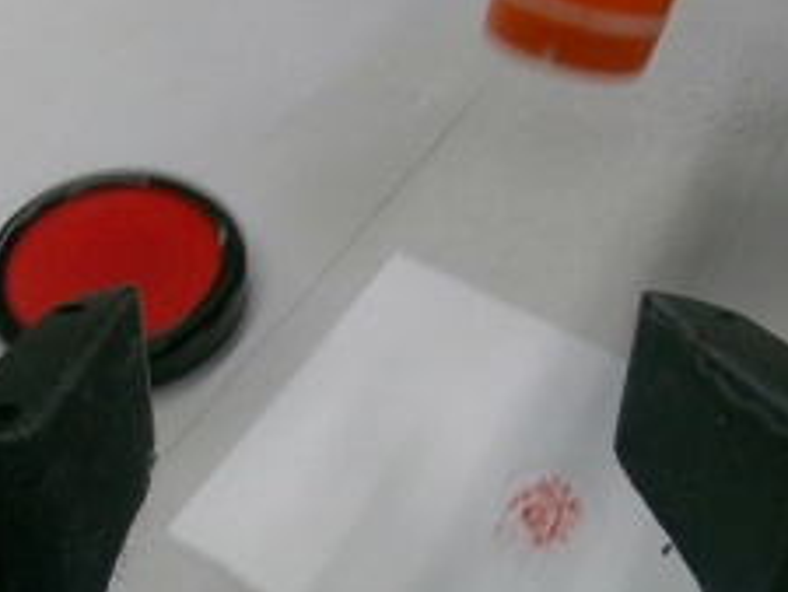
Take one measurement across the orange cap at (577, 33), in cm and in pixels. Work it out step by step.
Physical size ≈ 2.4 cm
Edges: (492, 33), (660, 33)
Apparent size = 660 - 492 = 168 px
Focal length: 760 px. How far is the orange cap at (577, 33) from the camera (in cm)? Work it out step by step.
Depth = focal length * physical size / apparent size = 760 * 2.4 / 168 = 10.9 cm
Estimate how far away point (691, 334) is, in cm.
9.2
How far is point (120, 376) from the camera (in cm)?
10.1
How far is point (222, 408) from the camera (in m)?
0.186
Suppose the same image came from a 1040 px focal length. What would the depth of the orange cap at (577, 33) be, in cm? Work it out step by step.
Depth = focal length * physical size / apparent size = 1040 * 2.4 / 168 = 14.9 cm
